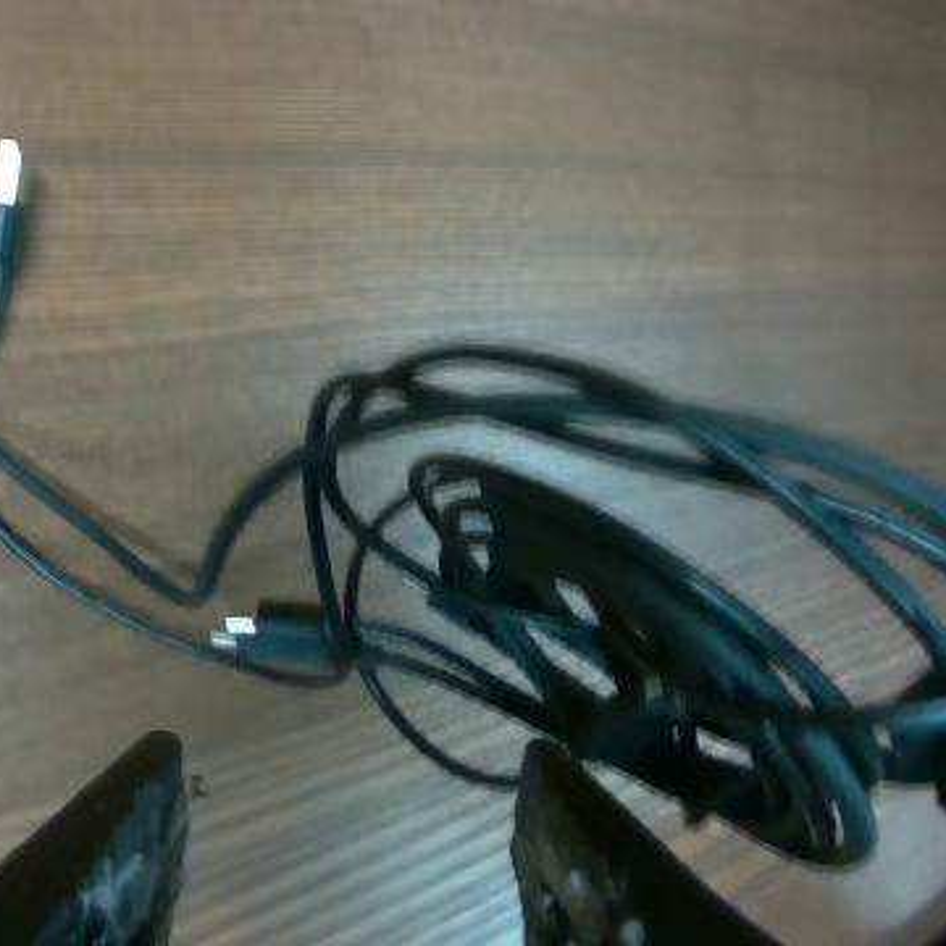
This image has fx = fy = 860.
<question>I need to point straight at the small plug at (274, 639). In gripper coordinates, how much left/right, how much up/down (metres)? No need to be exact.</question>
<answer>left: 0.03 metres, then down: 0.09 metres</answer>
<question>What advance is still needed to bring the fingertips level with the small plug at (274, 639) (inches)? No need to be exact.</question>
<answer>approx. 6 inches</answer>
